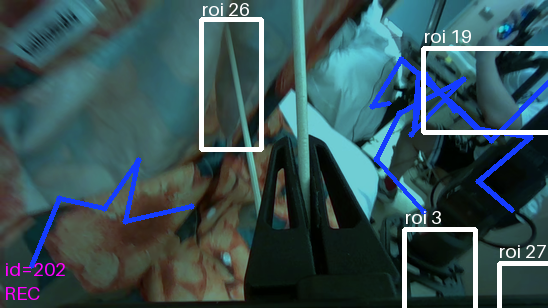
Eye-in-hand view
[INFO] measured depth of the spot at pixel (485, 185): 0.40 m
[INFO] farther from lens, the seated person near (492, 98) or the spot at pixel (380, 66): the spot at pixel (380, 66)
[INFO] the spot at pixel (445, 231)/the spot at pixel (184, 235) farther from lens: the spot at pixel (445, 231)
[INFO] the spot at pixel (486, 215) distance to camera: 0.41 m
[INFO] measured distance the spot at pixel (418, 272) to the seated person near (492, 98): 0.84 m
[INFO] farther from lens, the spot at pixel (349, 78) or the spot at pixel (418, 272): the spot at pixel (349, 78)
